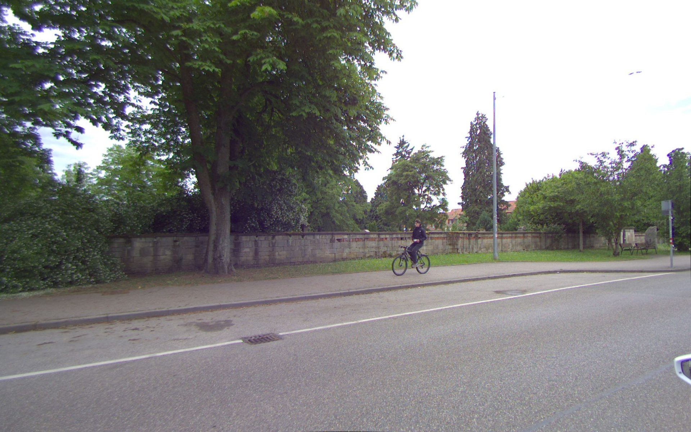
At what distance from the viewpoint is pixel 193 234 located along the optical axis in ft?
43.1

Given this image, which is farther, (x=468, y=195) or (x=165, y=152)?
(x=468, y=195)

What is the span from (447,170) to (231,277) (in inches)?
2028

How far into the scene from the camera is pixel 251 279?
10.7 metres

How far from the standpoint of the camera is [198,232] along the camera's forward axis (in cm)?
1320

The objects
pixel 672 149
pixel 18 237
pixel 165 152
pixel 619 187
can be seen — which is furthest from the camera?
pixel 672 149

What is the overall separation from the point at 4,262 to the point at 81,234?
5.62 feet

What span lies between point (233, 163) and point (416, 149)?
4509 cm

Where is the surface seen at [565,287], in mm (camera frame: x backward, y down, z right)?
(-9712, 1802, 5968)

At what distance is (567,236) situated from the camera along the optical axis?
2934 cm

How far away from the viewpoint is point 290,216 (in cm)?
1634

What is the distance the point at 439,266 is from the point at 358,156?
5.38 meters

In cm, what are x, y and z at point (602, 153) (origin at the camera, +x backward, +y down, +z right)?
(-2026, -357, 1455)

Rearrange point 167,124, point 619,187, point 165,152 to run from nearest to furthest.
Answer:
point 167,124 < point 165,152 < point 619,187

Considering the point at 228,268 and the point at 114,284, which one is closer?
the point at 114,284

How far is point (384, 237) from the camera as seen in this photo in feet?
59.3

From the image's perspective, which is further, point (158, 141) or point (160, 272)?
point (158, 141)

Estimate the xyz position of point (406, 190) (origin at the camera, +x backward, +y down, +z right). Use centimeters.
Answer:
(-6076, -454, 991)

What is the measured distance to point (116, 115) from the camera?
1130 centimetres

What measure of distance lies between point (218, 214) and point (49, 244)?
4355mm

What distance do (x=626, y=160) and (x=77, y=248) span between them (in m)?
25.4

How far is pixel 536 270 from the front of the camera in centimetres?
1389

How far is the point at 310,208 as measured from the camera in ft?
117
